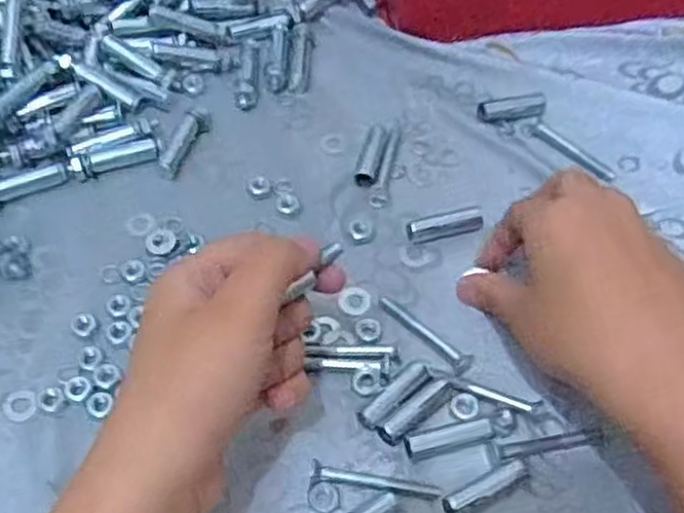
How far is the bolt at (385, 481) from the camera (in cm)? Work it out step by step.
Edges: (312, 471), (438, 497)
Physical span ≈ 5.6 cm
Span in pixels = √((438 − 312)² + (497 − 471)²) = 129 px
Focal length ≈ 740 px
Distance from the camera = focal length × physical span ÷ span in pixels = 740 × 5.6 ÷ 129 = 32.1 cm
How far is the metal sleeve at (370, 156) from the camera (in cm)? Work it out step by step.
Edges: (378, 125), (363, 187)
Physical span ≈ 3.6 cm
Span in pixels = √((378 − 363)² + (187 − 125)²) = 64 px
Distance from the camera = focal length × physical span ÷ span in pixels = 740 × 3.6 ÷ 64 = 41.6 cm
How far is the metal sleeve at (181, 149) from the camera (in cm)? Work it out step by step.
Edges: (196, 115), (164, 175)
Physical span ≈ 3.9 cm
Span in pixels = √((196 − 164)² + (175 − 115)²) = 68 px
Distance from the camera = focal length × physical span ÷ span in pixels = 740 × 3.9 ÷ 68 = 42.4 cm
